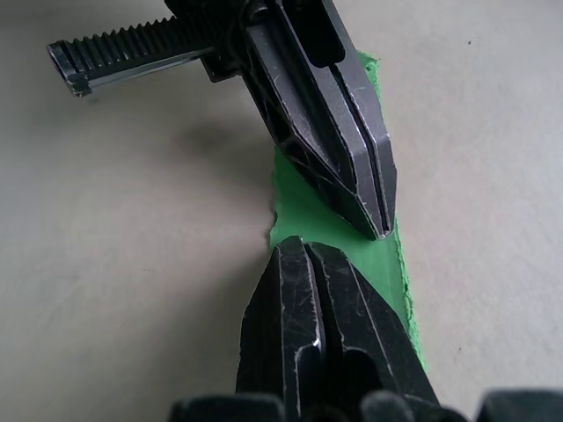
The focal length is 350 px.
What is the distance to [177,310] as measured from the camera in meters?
0.099

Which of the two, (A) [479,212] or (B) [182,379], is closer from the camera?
(B) [182,379]

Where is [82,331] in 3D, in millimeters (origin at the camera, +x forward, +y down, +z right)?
(97, 35, -57)

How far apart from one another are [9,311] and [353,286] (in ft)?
0.322

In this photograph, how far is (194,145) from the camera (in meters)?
0.125

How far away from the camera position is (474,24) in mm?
161

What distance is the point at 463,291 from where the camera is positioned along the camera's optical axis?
10.1 centimetres

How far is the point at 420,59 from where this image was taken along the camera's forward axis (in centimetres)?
14.9

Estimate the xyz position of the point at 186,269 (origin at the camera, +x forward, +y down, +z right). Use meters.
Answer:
(0.105, 0.019, -0.029)

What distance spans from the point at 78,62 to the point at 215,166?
5.0 cm

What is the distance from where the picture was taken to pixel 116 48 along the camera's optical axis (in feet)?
0.313

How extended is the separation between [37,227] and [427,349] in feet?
0.412

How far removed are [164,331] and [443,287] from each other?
0.269ft

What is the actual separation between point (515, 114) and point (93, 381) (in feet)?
0.565

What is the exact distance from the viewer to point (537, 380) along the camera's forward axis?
3.56 inches

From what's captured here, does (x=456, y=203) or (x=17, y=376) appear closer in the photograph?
(x=17, y=376)

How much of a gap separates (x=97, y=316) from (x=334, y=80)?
9.5cm

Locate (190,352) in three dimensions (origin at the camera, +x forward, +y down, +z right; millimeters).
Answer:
(93, 39, -25)

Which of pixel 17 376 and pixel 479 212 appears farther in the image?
pixel 479 212

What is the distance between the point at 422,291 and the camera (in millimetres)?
101

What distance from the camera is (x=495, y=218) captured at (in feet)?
0.370
